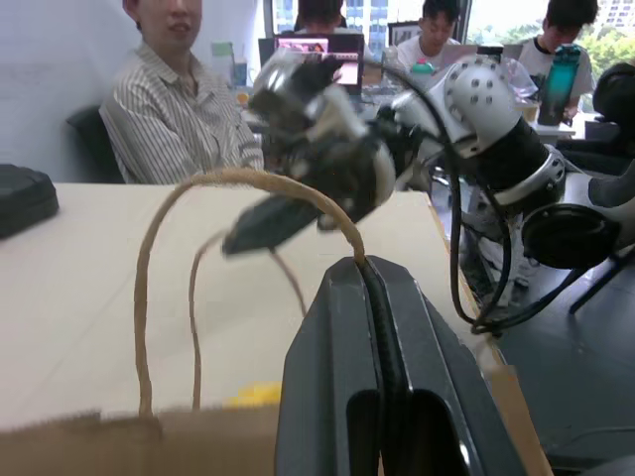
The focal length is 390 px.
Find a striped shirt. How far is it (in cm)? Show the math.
Location: (171, 134)
Edge pixels: (104, 122), (234, 100)
Span in pixels = √((234 - 104)² + (122 - 100)²) = 132 px
Physical span ≈ 31.9 cm
Distance = focal length × physical span / span in pixels = 390 × 31.9 / 132 = 94.2 cm
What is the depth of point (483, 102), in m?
0.283
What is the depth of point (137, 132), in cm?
84.3
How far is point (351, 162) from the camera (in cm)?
24.4
